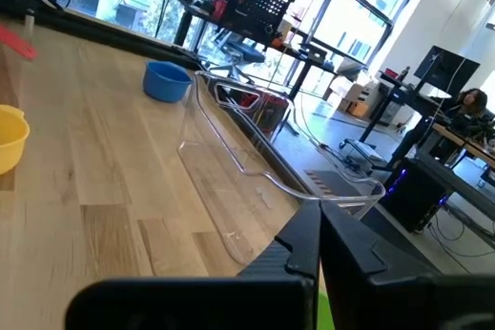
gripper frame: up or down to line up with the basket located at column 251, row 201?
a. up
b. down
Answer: b
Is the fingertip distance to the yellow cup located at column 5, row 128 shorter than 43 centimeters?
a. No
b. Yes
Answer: b
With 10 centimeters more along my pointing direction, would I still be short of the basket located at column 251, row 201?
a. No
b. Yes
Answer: b
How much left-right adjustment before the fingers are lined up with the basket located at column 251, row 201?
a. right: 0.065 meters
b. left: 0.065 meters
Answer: b
